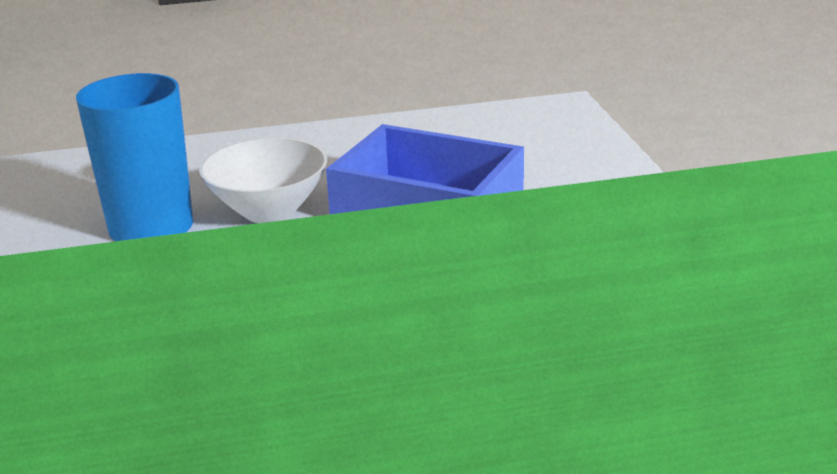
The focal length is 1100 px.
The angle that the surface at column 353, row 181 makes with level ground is 90°.
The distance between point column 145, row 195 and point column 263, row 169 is 121 mm.
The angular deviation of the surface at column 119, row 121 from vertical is 2°.
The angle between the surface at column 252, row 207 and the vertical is 36°.
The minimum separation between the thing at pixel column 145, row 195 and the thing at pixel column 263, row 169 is 9 mm.
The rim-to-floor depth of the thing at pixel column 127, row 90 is 116 mm.
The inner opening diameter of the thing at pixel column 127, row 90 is 74 mm.
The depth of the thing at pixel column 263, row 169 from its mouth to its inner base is 39 mm.
